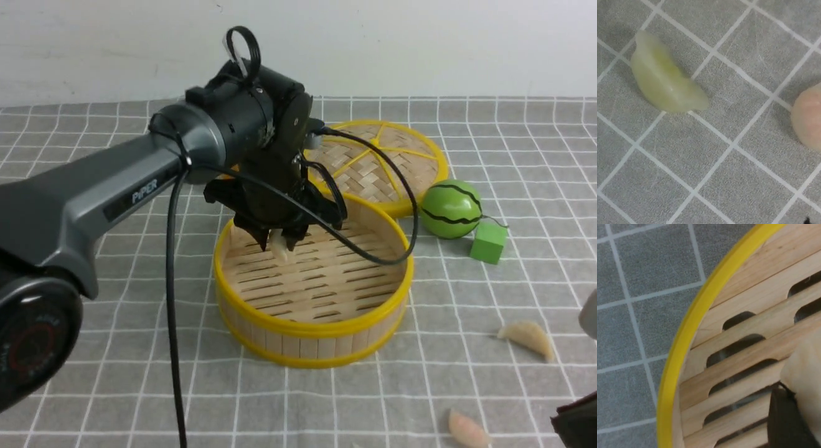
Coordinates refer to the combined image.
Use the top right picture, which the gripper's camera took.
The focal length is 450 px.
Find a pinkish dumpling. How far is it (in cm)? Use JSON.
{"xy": [812, 120], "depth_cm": 26.1}
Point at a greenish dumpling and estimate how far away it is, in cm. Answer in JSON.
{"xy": [666, 83], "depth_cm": 27.5}
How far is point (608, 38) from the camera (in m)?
0.307
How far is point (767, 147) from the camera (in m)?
0.280
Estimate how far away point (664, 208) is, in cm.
28.3
